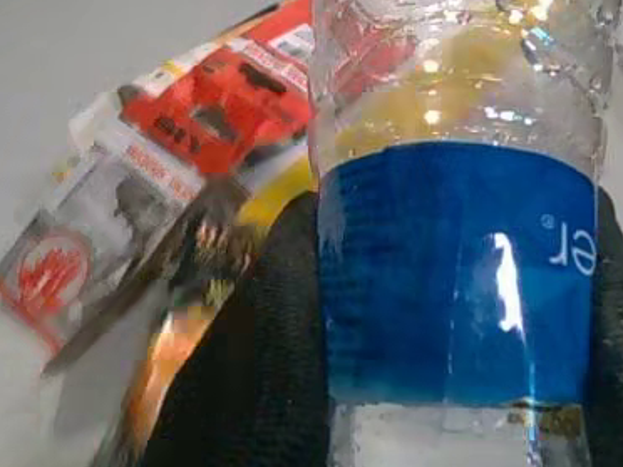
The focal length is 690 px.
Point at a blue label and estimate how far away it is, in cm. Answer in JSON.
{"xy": [459, 246], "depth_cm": 6.4}
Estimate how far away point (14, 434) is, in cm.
17.8
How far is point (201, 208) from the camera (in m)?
0.176
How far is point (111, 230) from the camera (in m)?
0.211
